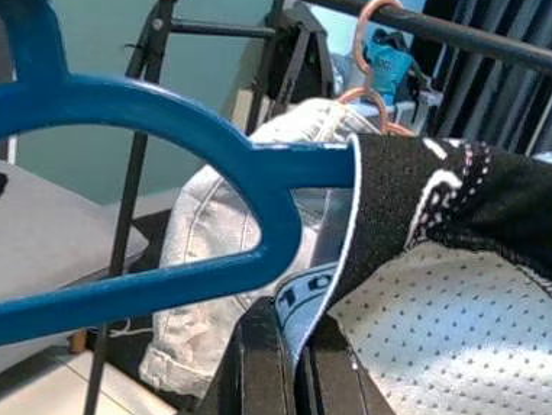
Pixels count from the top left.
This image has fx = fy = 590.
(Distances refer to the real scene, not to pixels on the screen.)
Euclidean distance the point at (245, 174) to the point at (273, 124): 38.1 centimeters
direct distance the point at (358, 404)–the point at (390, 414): 0.4 centimeters
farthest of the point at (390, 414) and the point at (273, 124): the point at (273, 124)
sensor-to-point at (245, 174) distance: 13.1 centimeters
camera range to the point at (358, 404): 7.6 centimeters
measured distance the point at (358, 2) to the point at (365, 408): 50.9 centimeters
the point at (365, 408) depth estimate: 7.5 centimeters
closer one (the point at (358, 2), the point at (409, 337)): the point at (409, 337)
